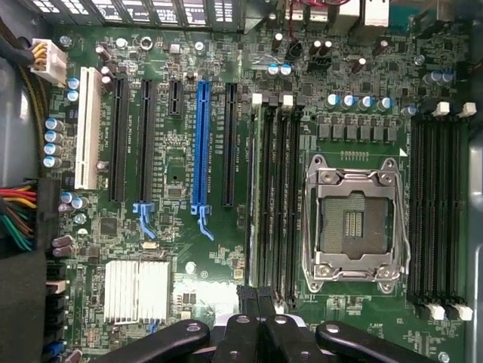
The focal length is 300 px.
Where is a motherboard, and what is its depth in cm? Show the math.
Position in the image: (232, 160)
Endpoints: (62, 188), (465, 189)
Span in pixels = sqrt((465 - 62)**2 + (189 - 188)**2) = 403 px
Real span ~ 30.6 cm
Depth = focal length * real span / span in pixels = 300 * 30.6 / 403 = 22.8 cm
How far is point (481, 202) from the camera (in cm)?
22.2
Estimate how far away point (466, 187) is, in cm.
22.9
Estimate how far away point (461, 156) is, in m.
0.229
